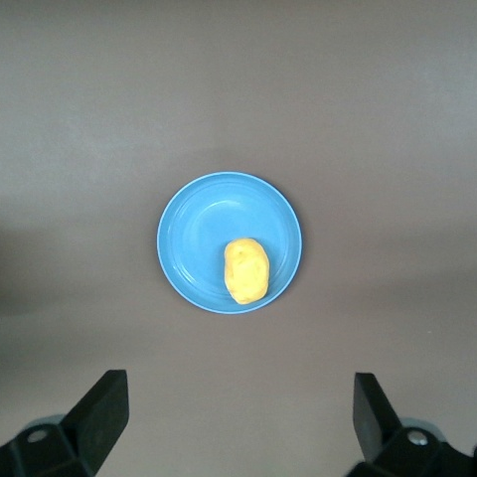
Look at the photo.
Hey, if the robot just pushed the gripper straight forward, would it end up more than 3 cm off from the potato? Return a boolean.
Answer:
false
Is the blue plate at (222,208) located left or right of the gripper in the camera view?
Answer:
left
